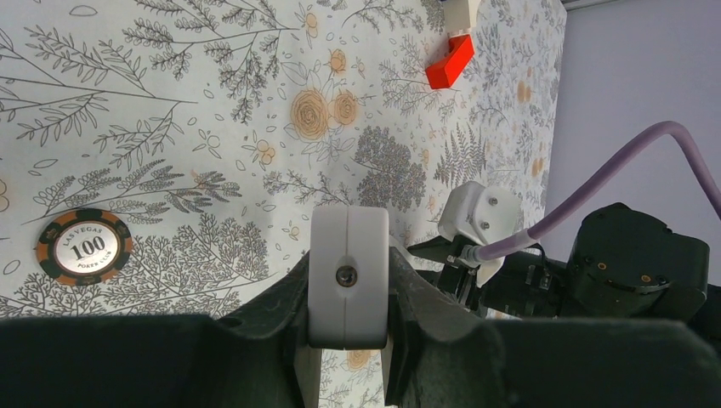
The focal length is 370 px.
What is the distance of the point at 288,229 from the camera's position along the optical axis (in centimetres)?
28.6

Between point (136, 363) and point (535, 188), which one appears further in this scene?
point (535, 188)

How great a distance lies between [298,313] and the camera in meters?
0.086

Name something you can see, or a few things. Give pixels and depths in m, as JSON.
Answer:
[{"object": "remote", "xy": [348, 276], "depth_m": 0.098}]

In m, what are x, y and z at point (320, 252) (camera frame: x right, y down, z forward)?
(-0.011, 0.012, 0.098)

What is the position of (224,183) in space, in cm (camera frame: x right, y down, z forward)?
(-9.1, -1.6, 24.1)

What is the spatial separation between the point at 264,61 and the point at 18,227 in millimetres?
168

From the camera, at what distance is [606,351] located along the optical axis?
3.2 centimetres

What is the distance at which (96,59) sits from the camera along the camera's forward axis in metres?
0.182

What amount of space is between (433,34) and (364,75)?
13.4 cm

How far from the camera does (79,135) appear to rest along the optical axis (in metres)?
0.180

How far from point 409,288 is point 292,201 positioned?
0.654ft

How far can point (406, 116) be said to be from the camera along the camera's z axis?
38.9cm

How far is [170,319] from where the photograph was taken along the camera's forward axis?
35 mm

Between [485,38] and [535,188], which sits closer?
[485,38]

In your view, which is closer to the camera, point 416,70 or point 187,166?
point 187,166

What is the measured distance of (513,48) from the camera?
1.964 feet

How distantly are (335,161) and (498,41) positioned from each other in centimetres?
39.0
